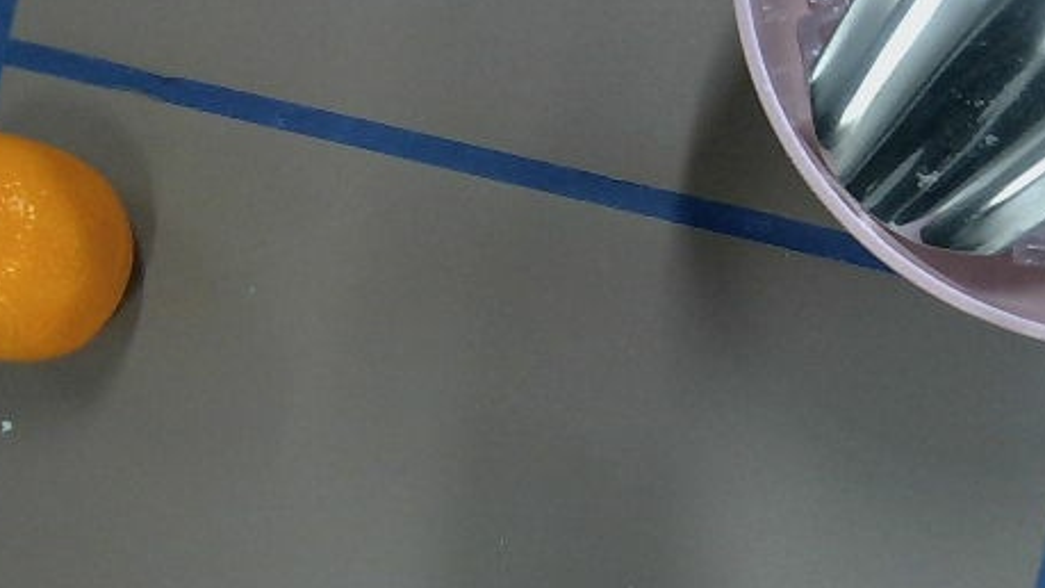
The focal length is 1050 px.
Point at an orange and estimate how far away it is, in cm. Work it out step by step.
Position in the image: (12, 233)
Opposite edges: (13, 135), (13, 358)
Apparent size = 358 − 135 = 223 px
Real size ≈ 7.2 cm
Depth = focal length × real size ÷ apparent size = 1050 × 7.2 ÷ 223 = 33.9 cm
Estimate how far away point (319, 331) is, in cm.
37.0
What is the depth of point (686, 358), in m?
0.356
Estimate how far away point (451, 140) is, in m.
0.364
